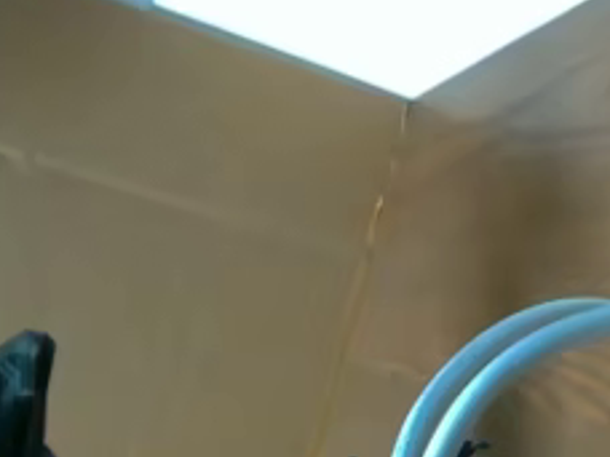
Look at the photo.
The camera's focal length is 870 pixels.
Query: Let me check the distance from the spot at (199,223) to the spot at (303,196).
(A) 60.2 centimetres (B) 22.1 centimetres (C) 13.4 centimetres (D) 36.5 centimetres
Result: C
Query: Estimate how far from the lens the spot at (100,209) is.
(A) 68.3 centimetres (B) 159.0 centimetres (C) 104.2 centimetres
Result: C
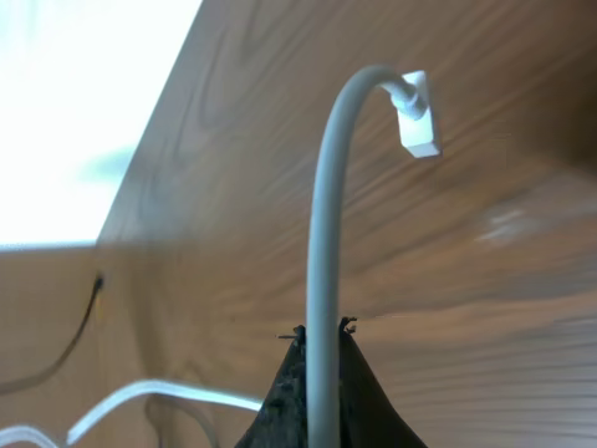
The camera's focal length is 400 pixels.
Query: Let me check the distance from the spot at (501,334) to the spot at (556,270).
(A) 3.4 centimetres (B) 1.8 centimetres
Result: A
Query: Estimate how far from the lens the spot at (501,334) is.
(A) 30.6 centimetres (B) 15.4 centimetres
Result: B
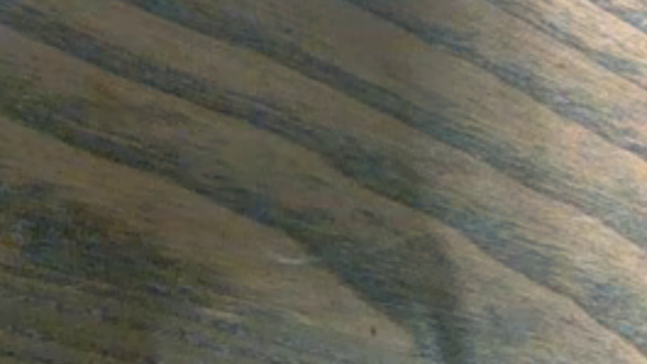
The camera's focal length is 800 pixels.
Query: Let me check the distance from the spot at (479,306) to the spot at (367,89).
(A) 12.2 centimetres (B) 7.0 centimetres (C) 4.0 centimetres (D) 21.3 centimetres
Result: C
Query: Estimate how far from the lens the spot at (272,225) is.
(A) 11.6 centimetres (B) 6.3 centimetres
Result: A
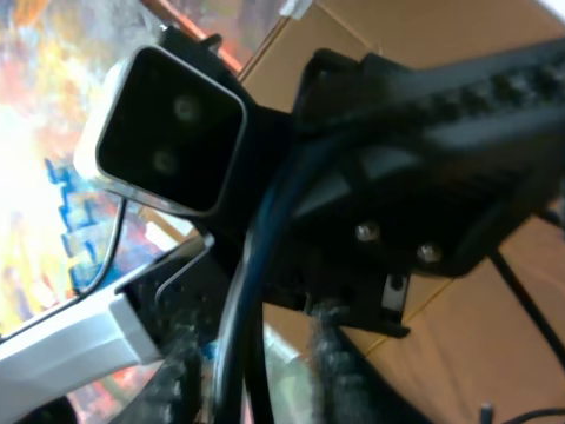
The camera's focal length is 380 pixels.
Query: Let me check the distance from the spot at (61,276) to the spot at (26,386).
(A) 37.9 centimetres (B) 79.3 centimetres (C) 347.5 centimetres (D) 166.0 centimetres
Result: B
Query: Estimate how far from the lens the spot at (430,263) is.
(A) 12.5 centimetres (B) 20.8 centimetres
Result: A
